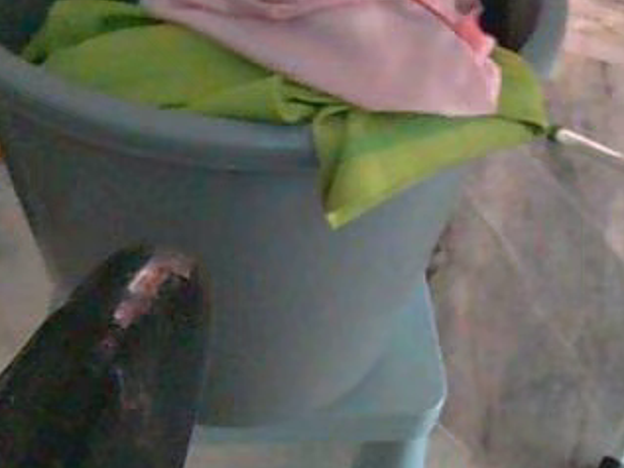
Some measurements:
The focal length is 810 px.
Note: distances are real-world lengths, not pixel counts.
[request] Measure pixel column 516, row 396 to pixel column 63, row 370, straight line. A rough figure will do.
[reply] 91 cm
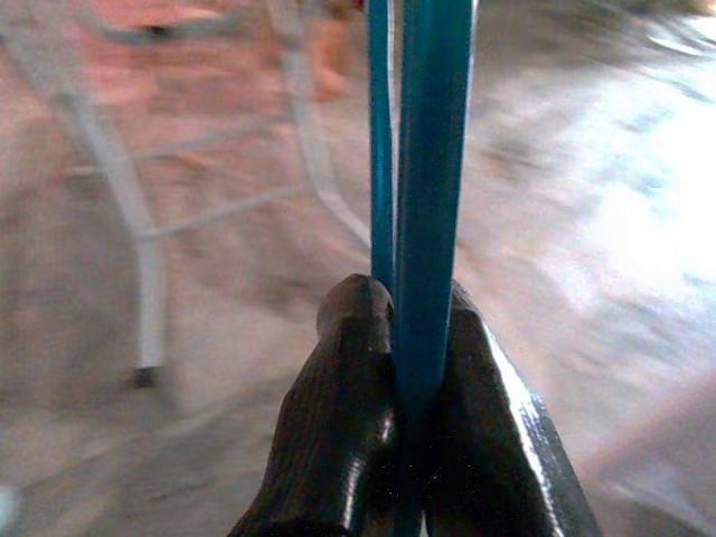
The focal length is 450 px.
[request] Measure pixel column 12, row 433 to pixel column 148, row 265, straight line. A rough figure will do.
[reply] 36 cm
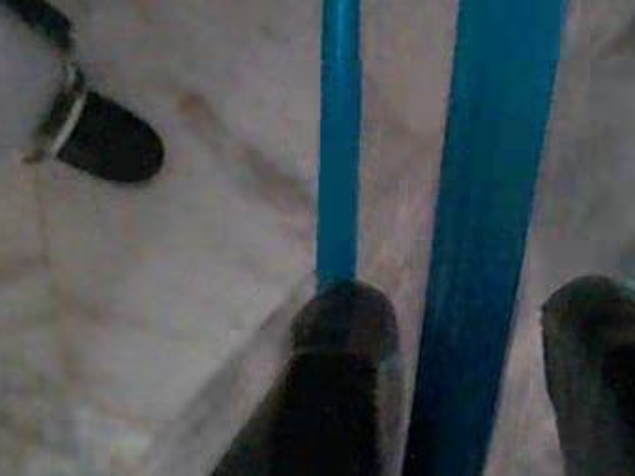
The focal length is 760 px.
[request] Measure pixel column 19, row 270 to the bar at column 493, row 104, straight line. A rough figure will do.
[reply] 71 cm
